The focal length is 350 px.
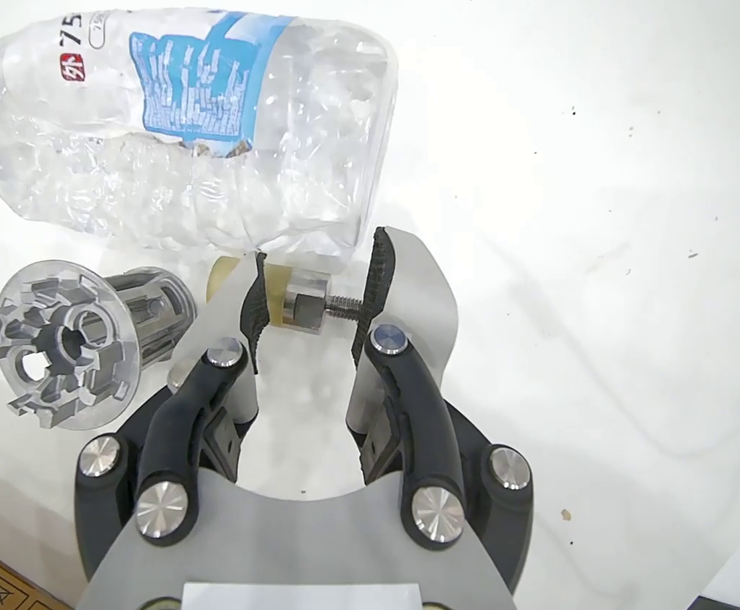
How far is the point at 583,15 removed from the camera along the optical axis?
0.12 metres

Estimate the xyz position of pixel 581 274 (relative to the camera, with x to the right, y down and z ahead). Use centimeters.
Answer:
(8.1, -1.2, 14.1)

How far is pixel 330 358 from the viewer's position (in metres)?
0.15

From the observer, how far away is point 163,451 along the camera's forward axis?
0.199 ft

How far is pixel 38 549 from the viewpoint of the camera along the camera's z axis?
6.92 inches

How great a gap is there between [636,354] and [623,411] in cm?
2.5

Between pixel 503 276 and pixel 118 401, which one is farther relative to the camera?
pixel 503 276

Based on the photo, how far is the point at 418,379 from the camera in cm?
8.1

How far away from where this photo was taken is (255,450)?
0.16 meters

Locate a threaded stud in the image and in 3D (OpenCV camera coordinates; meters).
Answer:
(297, 299), at (-0.027, -0.002, 0.122)

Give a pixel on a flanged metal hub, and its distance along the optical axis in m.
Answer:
(80, 341), 0.098 m

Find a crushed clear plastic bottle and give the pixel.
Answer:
(182, 133)

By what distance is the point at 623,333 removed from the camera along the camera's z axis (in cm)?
14.6

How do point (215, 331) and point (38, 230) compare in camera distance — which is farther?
point (38, 230)

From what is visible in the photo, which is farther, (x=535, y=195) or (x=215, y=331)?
(x=535, y=195)

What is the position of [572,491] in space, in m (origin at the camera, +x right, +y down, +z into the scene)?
(0.086, 0.080, 0.161)

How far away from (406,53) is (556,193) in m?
0.08

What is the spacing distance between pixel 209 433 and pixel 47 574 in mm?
240

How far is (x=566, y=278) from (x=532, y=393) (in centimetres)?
4.8

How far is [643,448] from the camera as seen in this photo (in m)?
0.16
